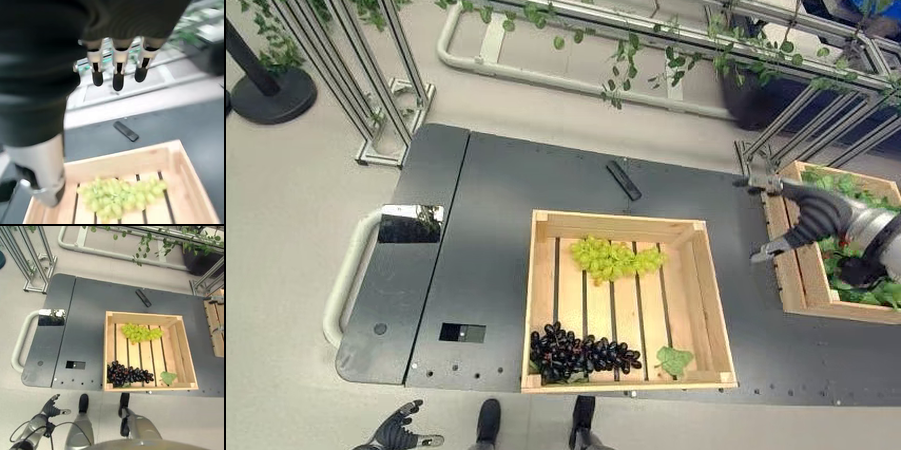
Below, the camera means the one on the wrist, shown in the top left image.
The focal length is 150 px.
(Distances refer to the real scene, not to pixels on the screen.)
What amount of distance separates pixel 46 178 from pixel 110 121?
725mm

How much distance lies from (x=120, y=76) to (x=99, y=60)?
46 millimetres

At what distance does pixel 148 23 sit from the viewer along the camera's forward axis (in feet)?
0.241

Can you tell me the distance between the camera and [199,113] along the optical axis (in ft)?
2.201

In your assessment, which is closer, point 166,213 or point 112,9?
point 112,9

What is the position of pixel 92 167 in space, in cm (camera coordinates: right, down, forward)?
(-6.7, 19.4, 49.8)

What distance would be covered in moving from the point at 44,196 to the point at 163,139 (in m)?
0.601

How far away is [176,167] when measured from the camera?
0.475 meters

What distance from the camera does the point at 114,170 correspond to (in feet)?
1.663

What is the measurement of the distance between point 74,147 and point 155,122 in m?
0.403

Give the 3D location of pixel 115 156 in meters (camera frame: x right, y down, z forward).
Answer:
(0.011, 0.144, 0.470)

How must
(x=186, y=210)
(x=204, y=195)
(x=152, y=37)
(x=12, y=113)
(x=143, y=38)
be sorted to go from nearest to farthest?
(x=12, y=113) → (x=152, y=37) → (x=143, y=38) → (x=204, y=195) → (x=186, y=210)

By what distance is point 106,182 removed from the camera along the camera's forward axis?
0.495 m

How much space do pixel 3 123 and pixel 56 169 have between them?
0.034 m

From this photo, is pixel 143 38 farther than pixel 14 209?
No

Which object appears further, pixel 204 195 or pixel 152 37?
pixel 204 195

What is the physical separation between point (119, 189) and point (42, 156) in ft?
1.495

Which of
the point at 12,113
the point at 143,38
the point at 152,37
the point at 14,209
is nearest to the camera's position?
the point at 12,113

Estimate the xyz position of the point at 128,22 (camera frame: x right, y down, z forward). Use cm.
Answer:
(0.7, -4.0, 6.9)

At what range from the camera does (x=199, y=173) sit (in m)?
0.488

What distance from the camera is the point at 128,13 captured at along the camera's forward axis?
0.064 m

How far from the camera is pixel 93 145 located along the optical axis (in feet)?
2.258

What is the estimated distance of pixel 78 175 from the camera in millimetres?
523
